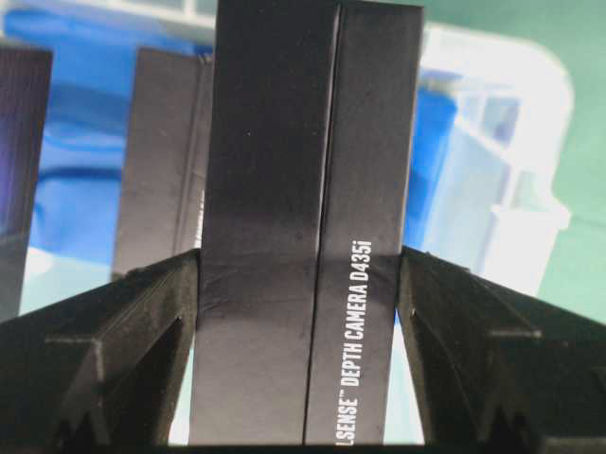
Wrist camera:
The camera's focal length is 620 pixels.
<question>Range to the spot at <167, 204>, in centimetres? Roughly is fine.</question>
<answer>I'd say 30 centimetres.</answer>
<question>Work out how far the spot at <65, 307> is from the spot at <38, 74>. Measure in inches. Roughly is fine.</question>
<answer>It comes to 13 inches.</answer>
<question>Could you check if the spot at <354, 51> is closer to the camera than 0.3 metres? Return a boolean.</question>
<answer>True</answer>
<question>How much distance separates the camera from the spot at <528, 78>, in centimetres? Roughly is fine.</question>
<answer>I'd say 22 centimetres.</answer>
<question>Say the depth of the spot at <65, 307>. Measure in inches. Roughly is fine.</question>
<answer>4 inches, roughly.</answer>
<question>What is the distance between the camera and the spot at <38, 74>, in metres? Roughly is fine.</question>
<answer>Looks like 0.39 metres.</answer>
